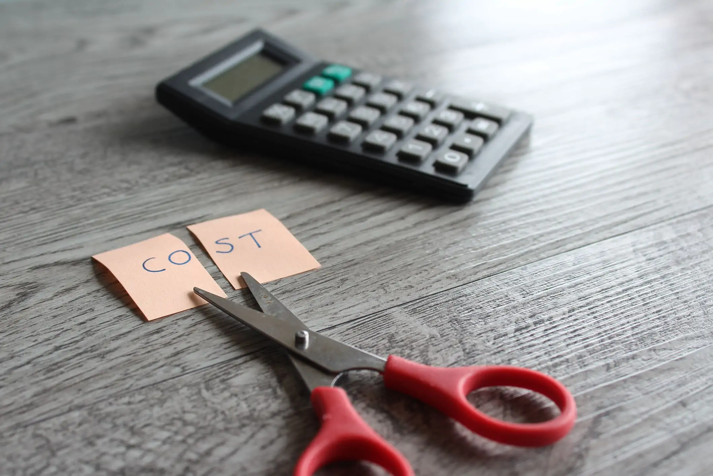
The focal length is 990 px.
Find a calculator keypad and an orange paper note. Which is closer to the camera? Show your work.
Calculator keypad: at (389, 120), depth: about 36.3 cm
Orange paper note: at (254, 247), depth: about 32.3 cm
Depths: 32.3 < 36.3
Closer: orange paper note
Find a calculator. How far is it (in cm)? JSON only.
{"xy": [343, 118], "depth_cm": 36.9}
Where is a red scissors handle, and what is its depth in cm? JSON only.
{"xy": [475, 378], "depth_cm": 26.5}
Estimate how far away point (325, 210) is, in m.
0.344
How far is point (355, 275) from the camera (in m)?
0.312
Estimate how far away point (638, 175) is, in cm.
35.9
